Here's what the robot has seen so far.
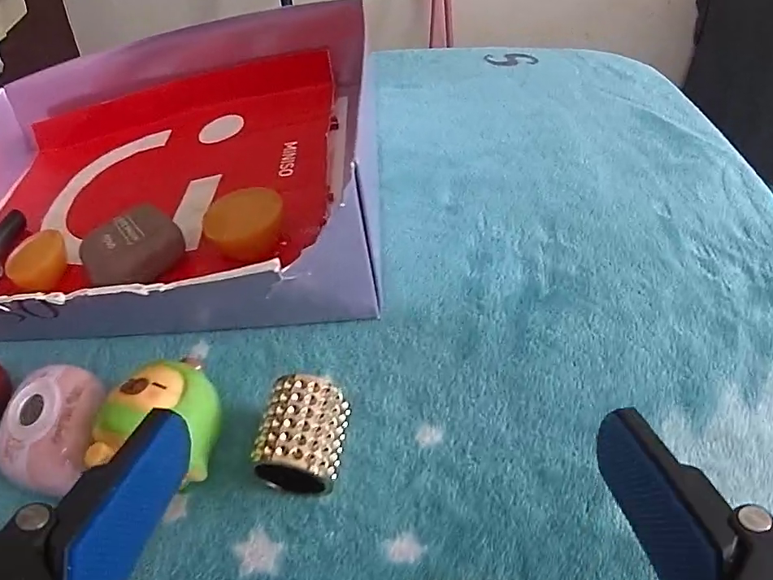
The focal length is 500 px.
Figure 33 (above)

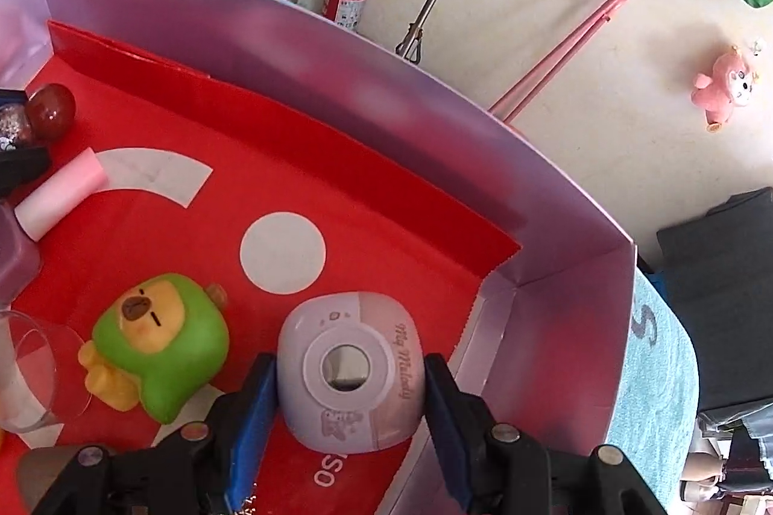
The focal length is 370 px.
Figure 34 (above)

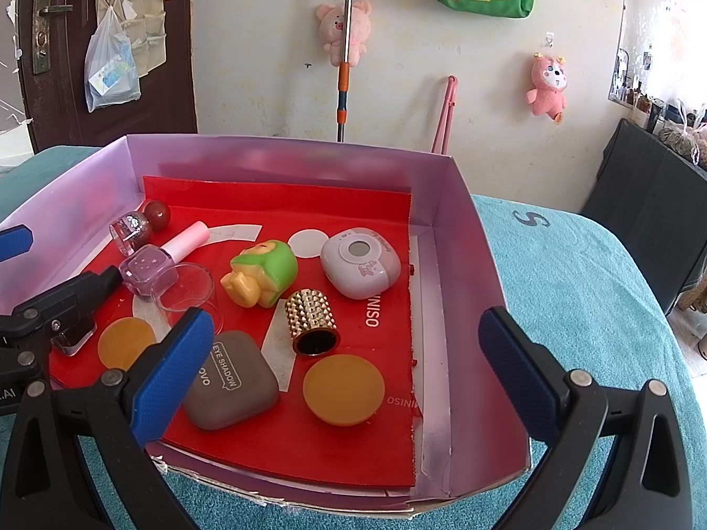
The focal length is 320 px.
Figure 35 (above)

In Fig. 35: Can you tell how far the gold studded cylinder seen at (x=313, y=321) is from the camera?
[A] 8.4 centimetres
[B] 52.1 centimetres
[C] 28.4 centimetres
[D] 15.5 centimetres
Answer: D
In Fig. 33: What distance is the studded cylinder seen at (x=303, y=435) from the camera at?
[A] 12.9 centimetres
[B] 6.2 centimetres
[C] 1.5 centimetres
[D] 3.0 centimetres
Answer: A
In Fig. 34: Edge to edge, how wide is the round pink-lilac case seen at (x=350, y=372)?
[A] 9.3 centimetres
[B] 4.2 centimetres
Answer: B
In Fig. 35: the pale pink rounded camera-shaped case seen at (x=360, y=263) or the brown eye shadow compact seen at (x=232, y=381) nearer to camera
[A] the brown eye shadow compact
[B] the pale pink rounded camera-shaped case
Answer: A
